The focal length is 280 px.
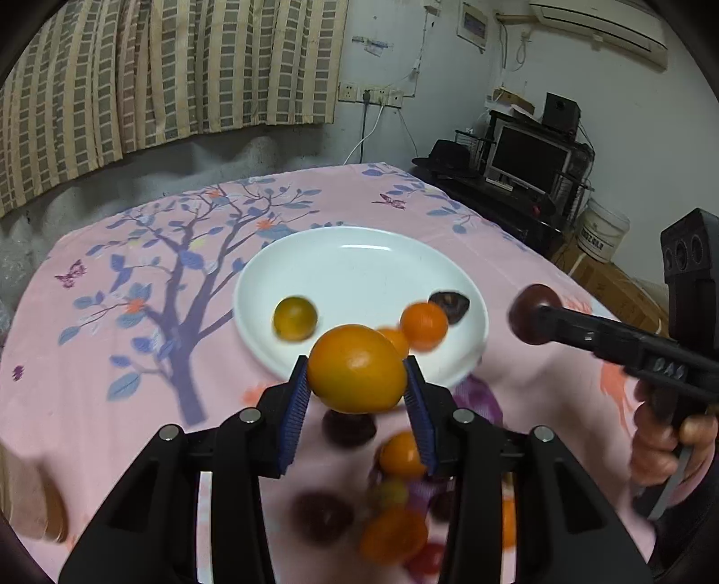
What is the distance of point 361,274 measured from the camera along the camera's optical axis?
1.100 ft

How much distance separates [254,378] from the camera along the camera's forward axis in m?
0.214

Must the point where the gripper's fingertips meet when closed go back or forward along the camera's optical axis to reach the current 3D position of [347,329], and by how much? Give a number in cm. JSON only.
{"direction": "back", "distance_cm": 2.1}

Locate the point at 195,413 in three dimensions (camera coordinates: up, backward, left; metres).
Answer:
(-0.093, -0.179, 0.128)

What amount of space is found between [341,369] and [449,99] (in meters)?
1.577

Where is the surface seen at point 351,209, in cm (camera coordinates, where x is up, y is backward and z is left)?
(15.7, -48.7, 0.8)

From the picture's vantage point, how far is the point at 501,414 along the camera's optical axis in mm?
209

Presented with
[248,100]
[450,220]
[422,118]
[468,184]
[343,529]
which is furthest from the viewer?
[422,118]

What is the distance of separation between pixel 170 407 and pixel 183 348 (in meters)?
0.062

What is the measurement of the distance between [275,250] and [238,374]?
157 mm

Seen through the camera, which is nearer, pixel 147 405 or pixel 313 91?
pixel 147 405

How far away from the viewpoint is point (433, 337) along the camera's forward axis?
23.8 cm

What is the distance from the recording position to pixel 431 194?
571 mm

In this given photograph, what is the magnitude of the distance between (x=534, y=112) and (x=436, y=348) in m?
1.604

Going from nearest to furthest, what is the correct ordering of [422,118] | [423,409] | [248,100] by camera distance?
[423,409]
[248,100]
[422,118]

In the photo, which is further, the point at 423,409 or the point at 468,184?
the point at 468,184

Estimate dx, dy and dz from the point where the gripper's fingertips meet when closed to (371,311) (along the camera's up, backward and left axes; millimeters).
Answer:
(18, -160, -17)

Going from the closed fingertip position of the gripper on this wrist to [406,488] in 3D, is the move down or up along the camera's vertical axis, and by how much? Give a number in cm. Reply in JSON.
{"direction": "down", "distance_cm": 9.2}

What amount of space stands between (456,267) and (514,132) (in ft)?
4.543

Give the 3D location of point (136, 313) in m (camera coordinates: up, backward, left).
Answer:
(-0.020, -0.242, 0.249)

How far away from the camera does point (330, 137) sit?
1.022 meters

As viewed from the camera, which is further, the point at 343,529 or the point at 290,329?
the point at 290,329

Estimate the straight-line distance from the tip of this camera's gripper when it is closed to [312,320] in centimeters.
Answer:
11.4

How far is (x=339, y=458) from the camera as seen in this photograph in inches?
6.84

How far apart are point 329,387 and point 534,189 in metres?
1.512

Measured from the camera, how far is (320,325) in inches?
10.46

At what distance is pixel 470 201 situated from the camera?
1.080 meters
